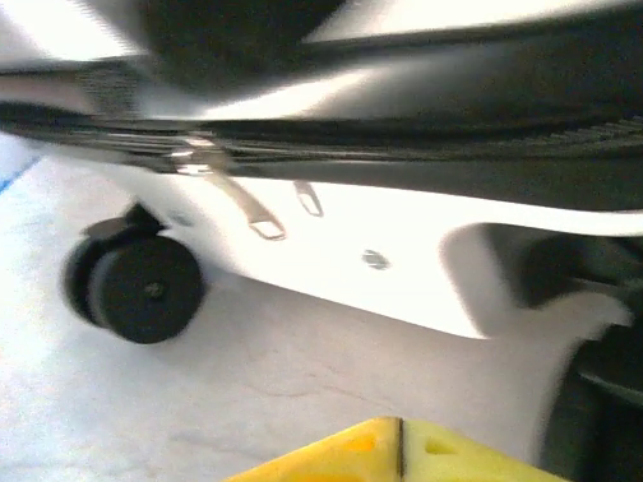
Measured across, the wheel at [144, 295] comes to 2.2 inches.
The wheel at [144, 295] sits 10.0 inches from the camera.
